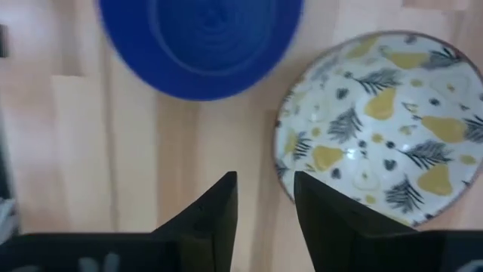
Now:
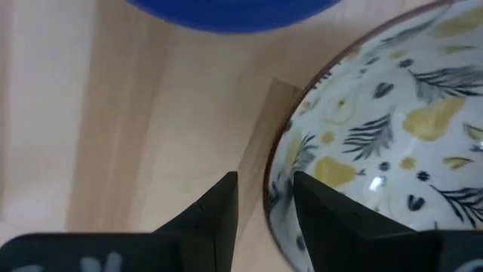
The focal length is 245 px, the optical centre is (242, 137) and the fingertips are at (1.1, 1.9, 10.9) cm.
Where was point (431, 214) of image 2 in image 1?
[401, 169]
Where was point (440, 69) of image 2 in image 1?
[370, 74]
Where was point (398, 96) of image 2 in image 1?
[354, 95]
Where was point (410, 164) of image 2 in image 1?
[379, 138]
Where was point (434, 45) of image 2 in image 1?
[357, 62]
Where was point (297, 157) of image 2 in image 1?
[296, 146]
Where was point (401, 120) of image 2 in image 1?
[362, 110]
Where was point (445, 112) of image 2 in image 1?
[387, 98]
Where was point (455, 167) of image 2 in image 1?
[408, 133]
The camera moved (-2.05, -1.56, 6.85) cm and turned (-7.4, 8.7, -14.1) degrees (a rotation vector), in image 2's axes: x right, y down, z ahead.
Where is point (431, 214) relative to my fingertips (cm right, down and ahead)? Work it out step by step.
Same point in image 1: (401, 169)
Lens distortion: small
With the camera's turn undone = (401, 169) rotated by (7.4, -8.7, 14.1) degrees = (343, 166)
Shift in x = 343 − 431 = -88 px
Pixels from centre = 343 − 242 = 101 px
Depth = (focal length × move right − pixels from centre × move ahead) ÷ shift = (245 × (-2.05) − 101 × 6.85) ÷ (-88) = (-502.25 − 691.85) ÷ (-88) = -1194.1 ÷ (-88) = 13.6 cm
Right of the camera ≈ 10.7 cm
Down from the camera ≈ 4.3 cm
Offset = (right, down, depth) − fingertips = (10.7, 4.3, 13.6) − (1.1, 1.9, 10.9) = (9.6, 2.4, 2.7) cm
Between the fingers? no
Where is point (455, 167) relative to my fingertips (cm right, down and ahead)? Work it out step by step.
Same point in image 1: (408, 133)
Lens distortion: small
With the camera's turn undone = (408, 133) rotated by (7.4, -8.7, 14.1) degrees = (359, 136)
Shift in x = 359 − 455 = -96 px
Pixels from centre = 359 − 242 = 117 px
Depth = (focal length × move right − pixels from centre × move ahead) ÷ shift = (245 × (-2.05) − 117 × 6.85) ÷ (-96) = (-502.25 − 801.45) ÷ (-96) = -1303.7 ÷ (-96) = 13.6 cm
Right of the camera ≈ 12.0 cm
Down from the camera ≈ 1.7 cm
Offset = (right, down, depth) − fingertips = (12.0, 1.7, 13.6) − (1.1, 1.9, 10.9) = (10.9, -0.2, 2.7) cm
Between the fingers? no
